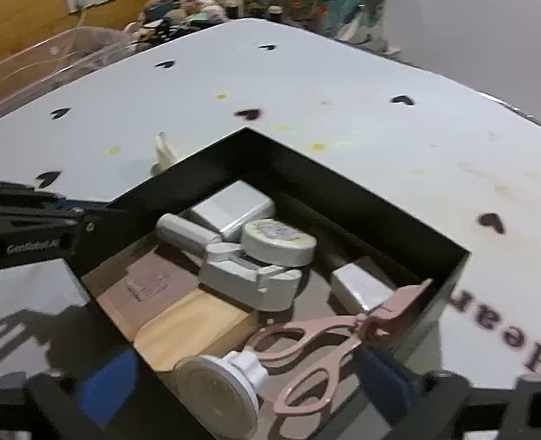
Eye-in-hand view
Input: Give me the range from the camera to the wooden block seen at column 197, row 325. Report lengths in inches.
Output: about 9.7 inches
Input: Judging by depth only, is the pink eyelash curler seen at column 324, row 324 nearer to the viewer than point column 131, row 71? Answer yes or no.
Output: yes
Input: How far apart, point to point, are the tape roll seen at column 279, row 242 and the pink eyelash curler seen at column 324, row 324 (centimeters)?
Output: about 6.2 centimeters
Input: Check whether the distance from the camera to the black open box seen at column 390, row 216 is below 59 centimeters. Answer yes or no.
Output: yes
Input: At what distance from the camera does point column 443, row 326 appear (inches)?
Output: about 10.8 inches
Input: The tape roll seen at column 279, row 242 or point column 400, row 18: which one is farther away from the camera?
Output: point column 400, row 18
